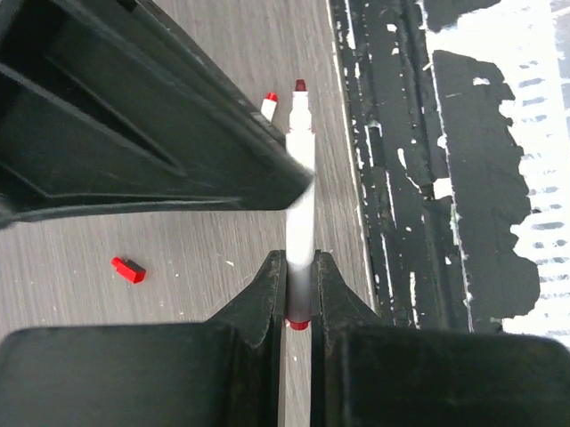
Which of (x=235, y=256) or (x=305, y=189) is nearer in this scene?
(x=305, y=189)

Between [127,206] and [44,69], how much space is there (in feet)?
0.132

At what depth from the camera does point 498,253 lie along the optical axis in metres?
0.237

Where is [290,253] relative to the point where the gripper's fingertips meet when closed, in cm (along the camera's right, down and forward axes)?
(-0.2, -0.6, -2.3)

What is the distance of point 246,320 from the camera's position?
81 mm

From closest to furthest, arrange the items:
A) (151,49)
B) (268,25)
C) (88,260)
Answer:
(151,49)
(268,25)
(88,260)

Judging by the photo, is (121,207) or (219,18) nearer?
(121,207)

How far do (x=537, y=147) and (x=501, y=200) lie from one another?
0.037m

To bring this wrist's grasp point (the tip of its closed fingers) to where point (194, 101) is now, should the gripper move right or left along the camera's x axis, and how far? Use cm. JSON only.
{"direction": "left", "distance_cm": 2.8}

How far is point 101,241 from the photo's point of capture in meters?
0.383

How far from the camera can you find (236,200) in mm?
114

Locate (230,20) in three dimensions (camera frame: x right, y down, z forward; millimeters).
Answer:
(-43, -154, 309)

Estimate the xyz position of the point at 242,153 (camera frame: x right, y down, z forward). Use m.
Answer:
(-0.012, -0.017, 0.108)

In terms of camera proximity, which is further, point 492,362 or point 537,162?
point 537,162

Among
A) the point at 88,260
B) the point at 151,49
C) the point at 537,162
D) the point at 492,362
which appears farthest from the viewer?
the point at 88,260

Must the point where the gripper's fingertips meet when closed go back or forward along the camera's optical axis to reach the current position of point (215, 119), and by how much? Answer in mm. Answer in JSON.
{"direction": "back", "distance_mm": 46}

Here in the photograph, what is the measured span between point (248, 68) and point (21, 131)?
0.736 feet

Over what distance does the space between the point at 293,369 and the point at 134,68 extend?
0.088m

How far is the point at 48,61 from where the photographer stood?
3.77 inches

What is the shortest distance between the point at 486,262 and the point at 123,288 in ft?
1.041

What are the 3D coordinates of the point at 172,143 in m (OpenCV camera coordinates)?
(-0.031, -0.019, 0.107)

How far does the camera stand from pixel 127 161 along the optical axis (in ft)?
0.359

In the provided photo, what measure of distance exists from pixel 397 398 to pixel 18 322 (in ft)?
1.740

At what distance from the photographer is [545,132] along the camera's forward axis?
8.77 inches

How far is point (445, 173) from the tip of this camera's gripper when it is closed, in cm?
15.0

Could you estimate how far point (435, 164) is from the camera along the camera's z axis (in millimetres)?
251

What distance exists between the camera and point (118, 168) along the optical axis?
0.110 metres
